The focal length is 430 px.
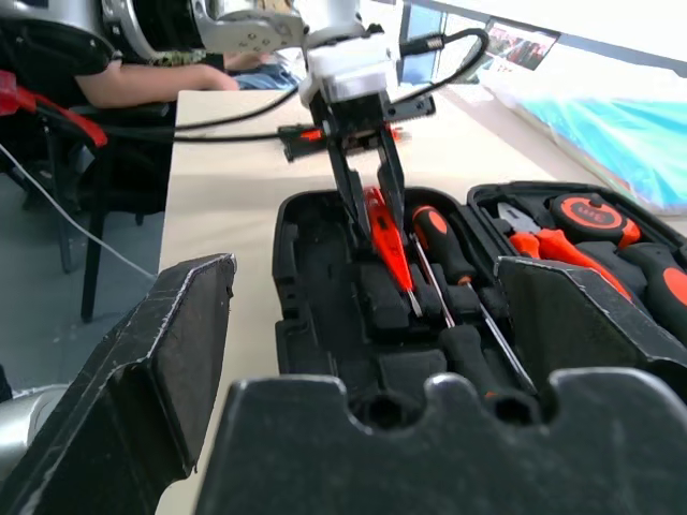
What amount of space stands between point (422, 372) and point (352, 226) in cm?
12.5

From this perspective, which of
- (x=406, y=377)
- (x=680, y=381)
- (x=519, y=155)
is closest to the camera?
(x=680, y=381)

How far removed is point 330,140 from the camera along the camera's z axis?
0.889 ft

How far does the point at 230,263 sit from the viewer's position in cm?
10.1

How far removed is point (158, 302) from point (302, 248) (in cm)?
22.5

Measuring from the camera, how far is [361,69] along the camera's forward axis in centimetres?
24.0

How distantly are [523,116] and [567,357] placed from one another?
56.6cm

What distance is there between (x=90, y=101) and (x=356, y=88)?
0.820 meters

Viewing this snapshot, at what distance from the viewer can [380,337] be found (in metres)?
0.230

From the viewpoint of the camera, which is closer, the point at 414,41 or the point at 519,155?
the point at 414,41

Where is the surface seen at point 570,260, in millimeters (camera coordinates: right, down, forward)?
(153, 4, 275)

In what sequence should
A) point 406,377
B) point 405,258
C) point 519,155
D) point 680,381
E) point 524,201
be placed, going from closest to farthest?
1. point 680,381
2. point 406,377
3. point 405,258
4. point 524,201
5. point 519,155

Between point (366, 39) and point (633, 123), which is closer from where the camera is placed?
point (366, 39)

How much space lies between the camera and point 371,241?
27.8 centimetres

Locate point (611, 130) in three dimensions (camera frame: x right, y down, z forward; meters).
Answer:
(0.316, -0.142, 0.484)

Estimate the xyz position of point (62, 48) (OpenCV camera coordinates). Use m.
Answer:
(-0.179, -0.133, 0.273)

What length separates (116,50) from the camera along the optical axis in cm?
29.4

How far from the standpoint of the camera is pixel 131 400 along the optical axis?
5.7 cm

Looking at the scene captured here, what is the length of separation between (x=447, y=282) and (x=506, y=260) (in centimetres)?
16.6

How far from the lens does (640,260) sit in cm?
27.8

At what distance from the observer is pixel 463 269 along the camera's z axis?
0.263 meters

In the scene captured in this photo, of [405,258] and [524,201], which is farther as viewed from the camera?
[524,201]

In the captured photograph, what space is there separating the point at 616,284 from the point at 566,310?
21.7cm
